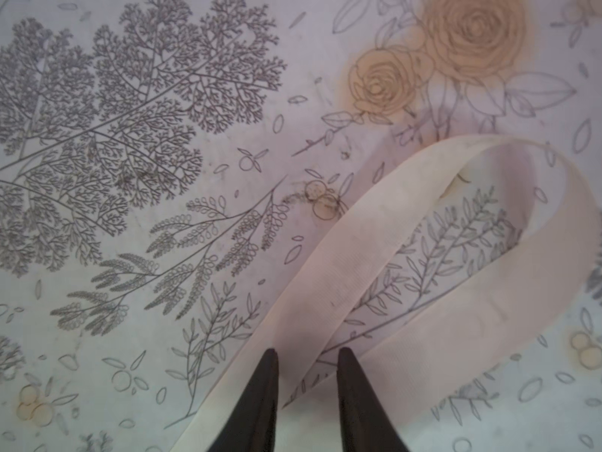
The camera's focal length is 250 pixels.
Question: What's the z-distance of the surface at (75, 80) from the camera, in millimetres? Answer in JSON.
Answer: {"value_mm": 114}

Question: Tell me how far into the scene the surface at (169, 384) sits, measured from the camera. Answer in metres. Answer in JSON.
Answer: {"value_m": 0.106}

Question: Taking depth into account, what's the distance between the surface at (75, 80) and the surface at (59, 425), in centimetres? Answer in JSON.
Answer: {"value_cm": 13.8}

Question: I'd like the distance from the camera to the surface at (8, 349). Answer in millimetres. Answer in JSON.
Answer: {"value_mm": 113}

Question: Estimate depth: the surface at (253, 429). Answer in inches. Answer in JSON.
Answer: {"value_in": 2.4}

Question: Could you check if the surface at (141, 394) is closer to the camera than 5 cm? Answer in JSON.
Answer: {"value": false}

